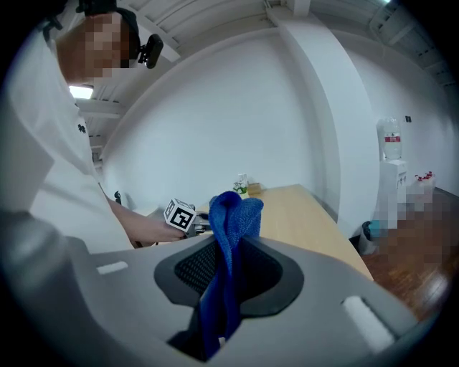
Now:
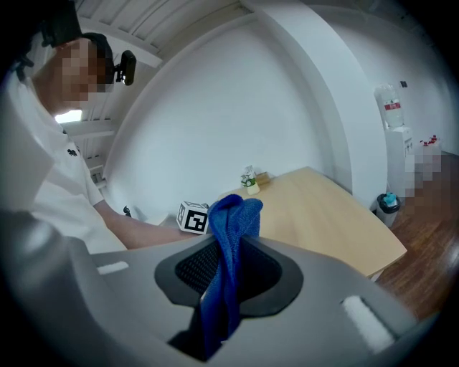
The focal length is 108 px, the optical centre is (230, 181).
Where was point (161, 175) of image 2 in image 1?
[158, 168]
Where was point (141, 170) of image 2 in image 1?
[139, 159]
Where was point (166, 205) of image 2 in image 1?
[157, 198]
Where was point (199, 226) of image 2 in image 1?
[183, 224]
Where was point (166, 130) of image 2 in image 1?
[171, 125]
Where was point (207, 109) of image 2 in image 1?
[213, 113]
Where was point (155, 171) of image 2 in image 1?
[153, 163]
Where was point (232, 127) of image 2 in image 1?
[233, 134]
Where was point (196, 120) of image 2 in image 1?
[201, 121]
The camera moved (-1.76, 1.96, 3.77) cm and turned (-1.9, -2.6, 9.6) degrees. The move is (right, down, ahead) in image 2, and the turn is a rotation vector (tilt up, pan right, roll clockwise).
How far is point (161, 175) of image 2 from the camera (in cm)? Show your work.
Same point in image 1: (158, 168)
Lens distortion: too large to triangulate
Estimated depth ≈ 153.2 cm
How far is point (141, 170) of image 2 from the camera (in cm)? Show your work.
Same point in image 1: (139, 159)
Lens distortion: too large to triangulate
Estimated depth ≈ 165.9 cm
